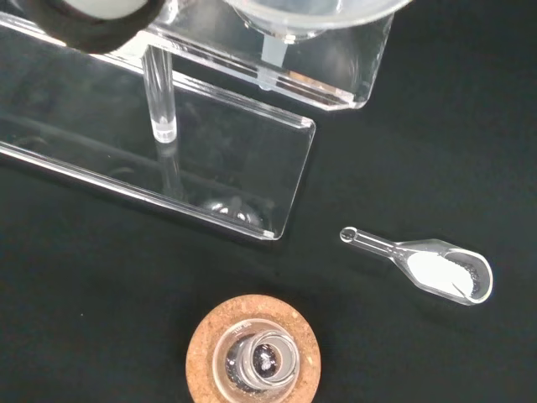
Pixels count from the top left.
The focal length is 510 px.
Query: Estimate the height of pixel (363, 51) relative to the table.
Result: Its height is 6.9 inches.
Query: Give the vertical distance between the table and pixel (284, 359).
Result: It's 3.3 inches up.
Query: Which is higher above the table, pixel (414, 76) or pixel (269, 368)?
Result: It's pixel (269, 368).
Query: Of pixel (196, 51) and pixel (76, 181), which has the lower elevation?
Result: It's pixel (76, 181).
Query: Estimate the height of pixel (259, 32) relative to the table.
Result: It's 6.9 inches up.
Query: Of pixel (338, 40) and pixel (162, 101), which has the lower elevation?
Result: Pixel (162, 101) is lower.
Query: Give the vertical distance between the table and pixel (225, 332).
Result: It's 1.2 inches up.
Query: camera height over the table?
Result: It's 13.2 inches up.
